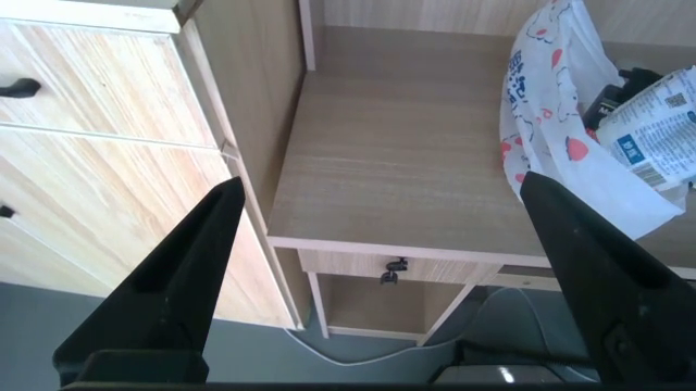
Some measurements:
> Say the depth of the point at (657, 42). Report lengths in centimetres. Round it. Number only.
67
> Quick one: depth of the point at (60, 330)? Report lengths in centimetres. Round it. Number only.
109
> Work out how far the point at (300, 308) is from the camera's viewpoint. Report lengths in centimetres. Round it. Number only.
92
